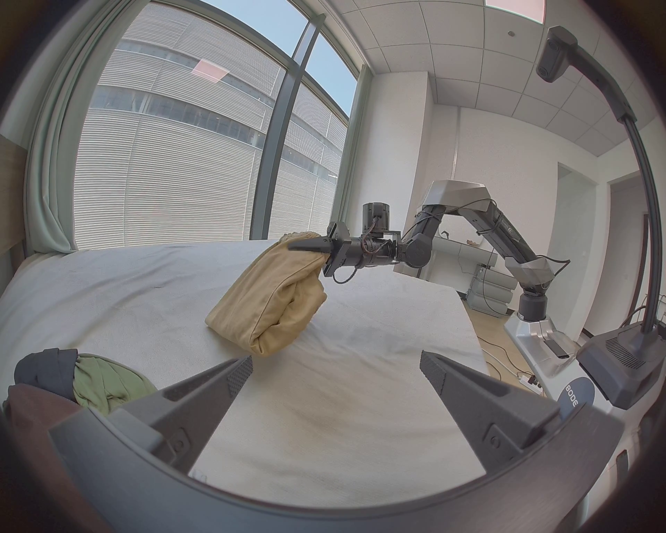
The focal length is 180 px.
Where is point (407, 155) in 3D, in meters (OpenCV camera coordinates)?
(0.866, -1.293, 1.803)

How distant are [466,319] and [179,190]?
169.7 cm

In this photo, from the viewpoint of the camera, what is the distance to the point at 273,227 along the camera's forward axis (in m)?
1.581

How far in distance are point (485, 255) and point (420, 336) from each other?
235.2 cm

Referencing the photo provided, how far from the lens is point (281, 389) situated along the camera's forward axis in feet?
0.777

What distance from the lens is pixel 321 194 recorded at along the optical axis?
2045mm

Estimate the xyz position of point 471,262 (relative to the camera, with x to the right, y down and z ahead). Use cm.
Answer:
(200.5, -6.8, 219.3)

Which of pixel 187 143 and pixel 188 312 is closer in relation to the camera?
pixel 188 312

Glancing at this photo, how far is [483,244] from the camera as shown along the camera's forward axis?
2.086m

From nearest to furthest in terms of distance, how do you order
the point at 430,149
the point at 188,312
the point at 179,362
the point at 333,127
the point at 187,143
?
the point at 179,362, the point at 188,312, the point at 187,143, the point at 333,127, the point at 430,149

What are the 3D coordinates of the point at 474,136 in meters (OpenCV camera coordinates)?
(2.131, -1.972, 1.881)

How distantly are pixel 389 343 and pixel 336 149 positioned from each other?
2344 millimetres

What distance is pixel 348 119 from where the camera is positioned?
2.000m

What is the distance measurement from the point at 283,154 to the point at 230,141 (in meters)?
0.494

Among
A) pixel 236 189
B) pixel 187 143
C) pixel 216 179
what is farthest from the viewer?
pixel 236 189

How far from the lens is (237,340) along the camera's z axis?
0.244 metres

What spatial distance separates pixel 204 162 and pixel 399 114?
220.7 cm

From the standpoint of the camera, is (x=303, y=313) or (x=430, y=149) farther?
(x=430, y=149)

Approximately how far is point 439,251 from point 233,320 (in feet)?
8.878

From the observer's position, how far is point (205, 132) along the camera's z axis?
86.8cm

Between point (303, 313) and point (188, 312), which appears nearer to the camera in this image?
point (303, 313)

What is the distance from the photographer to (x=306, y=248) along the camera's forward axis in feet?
0.963

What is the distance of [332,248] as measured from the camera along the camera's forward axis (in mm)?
307
